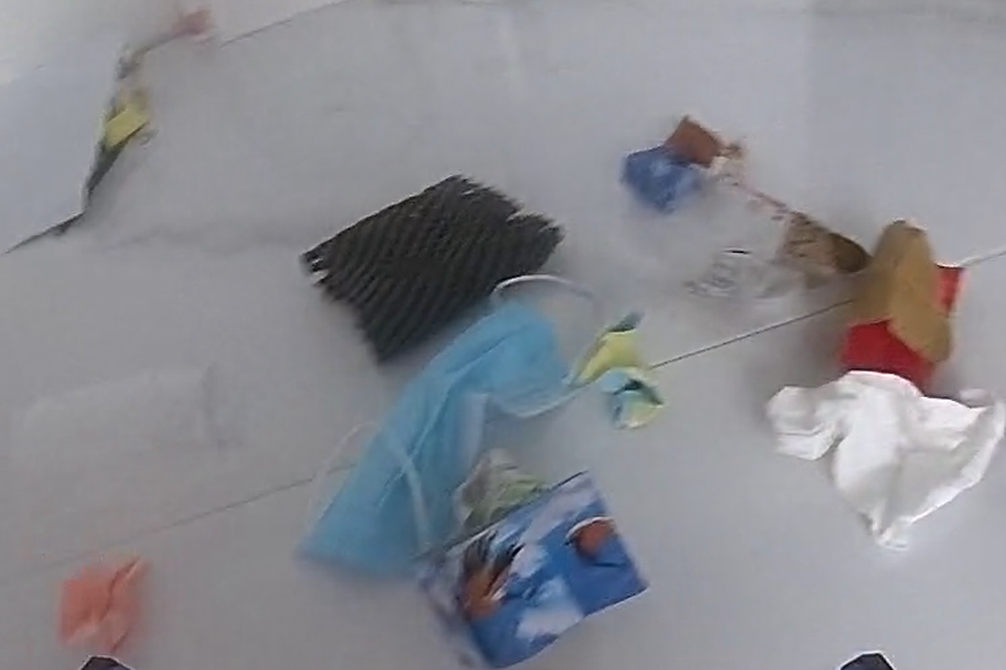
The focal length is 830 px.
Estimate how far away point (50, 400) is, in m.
0.50
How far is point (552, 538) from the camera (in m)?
0.30
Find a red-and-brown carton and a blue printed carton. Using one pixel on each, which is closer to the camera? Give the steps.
Red-and-brown carton: pixel (904, 315), depth ≈ 33.7 cm
Blue printed carton: pixel (533, 571), depth ≈ 29.9 cm
Depths: 29.9 < 33.7
Closer: blue printed carton
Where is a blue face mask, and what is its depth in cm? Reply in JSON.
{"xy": [446, 436], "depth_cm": 36.0}
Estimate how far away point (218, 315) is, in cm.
51.4
